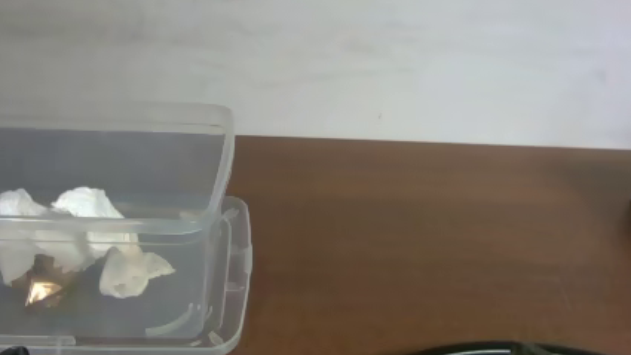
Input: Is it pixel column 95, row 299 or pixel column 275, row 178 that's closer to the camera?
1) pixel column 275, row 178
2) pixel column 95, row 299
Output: 2) pixel column 95, row 299
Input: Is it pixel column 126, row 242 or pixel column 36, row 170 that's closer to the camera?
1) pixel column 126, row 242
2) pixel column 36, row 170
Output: 1) pixel column 126, row 242
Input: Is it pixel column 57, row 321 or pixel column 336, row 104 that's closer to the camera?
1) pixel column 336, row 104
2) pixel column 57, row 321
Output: 2) pixel column 57, row 321
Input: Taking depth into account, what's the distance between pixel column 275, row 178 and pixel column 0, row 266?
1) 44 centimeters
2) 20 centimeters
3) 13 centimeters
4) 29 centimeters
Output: 4) 29 centimeters
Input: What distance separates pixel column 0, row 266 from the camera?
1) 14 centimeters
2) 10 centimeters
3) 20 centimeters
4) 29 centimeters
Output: 4) 29 centimeters
